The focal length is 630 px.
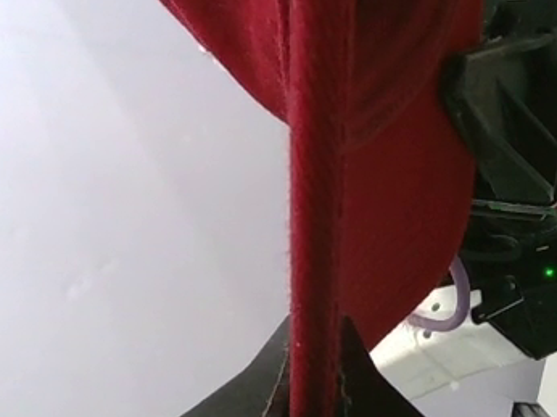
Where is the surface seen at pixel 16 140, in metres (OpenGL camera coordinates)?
(-0.380, 0.097, -0.975)

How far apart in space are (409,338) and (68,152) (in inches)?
27.62

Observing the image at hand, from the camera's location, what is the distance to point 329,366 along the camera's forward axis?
0.09m

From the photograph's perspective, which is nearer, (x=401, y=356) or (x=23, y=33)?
(x=401, y=356)

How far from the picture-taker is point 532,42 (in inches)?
9.30

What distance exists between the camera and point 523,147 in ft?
0.80

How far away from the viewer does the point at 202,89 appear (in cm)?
94.6

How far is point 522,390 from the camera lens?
0.96 m

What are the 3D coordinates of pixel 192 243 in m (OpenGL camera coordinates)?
(-0.128, -0.055, -0.974)

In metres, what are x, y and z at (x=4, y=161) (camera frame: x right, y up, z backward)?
(-0.401, 0.067, -0.980)

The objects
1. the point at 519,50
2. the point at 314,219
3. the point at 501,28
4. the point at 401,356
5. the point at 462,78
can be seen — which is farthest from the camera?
the point at 401,356

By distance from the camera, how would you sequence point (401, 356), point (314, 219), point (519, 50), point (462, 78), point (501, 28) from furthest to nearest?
point (401, 356)
point (501, 28)
point (519, 50)
point (462, 78)
point (314, 219)

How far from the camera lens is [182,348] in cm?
99.4

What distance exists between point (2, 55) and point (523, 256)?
2.769 ft

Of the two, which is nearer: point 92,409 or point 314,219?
point 314,219

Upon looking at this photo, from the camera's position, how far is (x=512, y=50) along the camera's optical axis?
0.22 meters

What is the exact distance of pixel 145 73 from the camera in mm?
949

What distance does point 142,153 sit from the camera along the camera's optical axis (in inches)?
37.93

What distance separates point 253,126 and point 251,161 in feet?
0.17

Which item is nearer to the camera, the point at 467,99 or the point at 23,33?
the point at 467,99

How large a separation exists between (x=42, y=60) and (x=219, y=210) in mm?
328

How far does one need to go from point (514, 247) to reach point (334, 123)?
31.1cm

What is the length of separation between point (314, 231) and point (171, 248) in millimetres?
915
